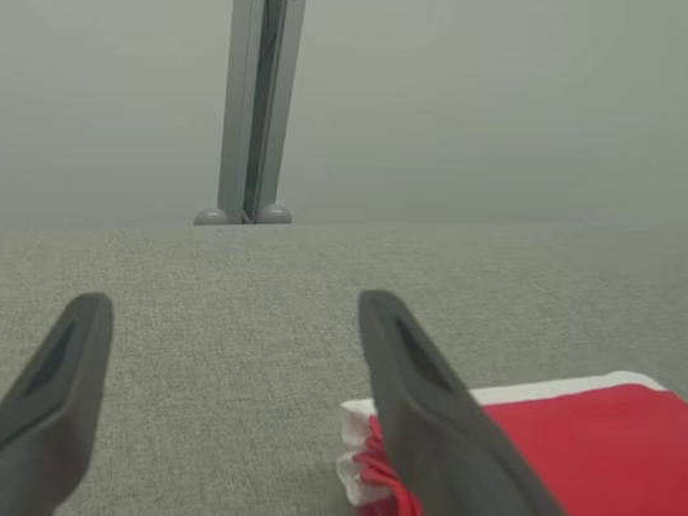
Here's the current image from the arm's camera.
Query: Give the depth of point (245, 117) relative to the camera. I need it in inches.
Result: Its depth is about 26.1in.
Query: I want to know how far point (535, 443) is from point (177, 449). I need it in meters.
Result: Roughly 0.123m in a straight line.
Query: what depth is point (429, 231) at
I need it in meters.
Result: Depth: 0.449m.
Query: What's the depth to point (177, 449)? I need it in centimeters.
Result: 22.4cm from the camera.
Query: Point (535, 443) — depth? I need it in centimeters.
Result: 20.6cm, roughly.
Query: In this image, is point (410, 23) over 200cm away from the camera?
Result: no
